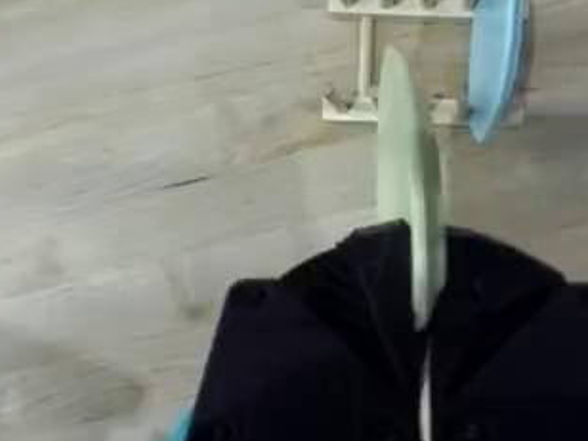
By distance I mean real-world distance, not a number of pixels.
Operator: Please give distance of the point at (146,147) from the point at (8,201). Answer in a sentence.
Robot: Between the point at (146,147) and the point at (8,201), the distance is 99mm.
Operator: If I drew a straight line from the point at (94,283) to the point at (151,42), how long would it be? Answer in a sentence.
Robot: The Euclidean distance from the point at (94,283) to the point at (151,42) measures 163mm.
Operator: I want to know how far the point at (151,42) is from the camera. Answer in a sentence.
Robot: The photo places the point at (151,42) at a depth of 482mm.
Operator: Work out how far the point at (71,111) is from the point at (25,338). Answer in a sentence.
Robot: Taking depth into account, the point at (71,111) and the point at (25,338) are 152mm apart.
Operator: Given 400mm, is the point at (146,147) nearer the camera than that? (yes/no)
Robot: no
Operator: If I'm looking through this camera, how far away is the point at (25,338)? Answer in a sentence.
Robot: In camera coordinates, the point at (25,338) has a depth of 499mm.
